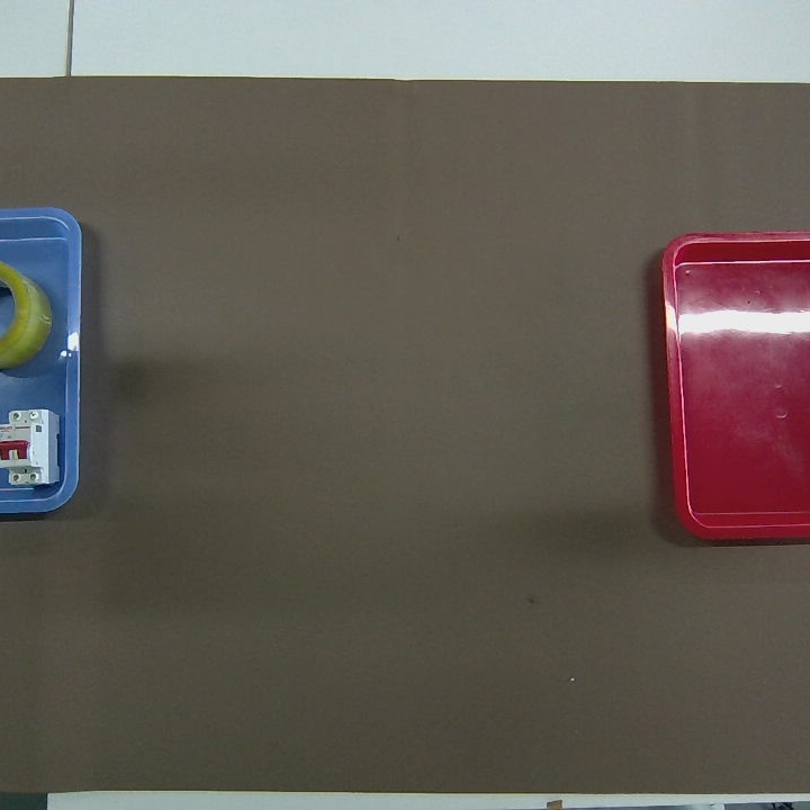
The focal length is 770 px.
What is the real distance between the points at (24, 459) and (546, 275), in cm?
59.3
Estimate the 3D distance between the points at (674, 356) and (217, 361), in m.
0.51
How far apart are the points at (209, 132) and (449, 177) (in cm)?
28.1
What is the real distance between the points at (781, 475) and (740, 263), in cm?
24.0
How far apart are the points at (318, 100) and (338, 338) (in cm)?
27.9
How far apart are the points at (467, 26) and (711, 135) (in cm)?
31.2
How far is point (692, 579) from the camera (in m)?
0.84
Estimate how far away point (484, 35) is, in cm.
91.2
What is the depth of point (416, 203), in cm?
88.5
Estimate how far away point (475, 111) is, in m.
0.89
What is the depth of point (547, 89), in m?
0.90
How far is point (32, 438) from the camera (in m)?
0.78
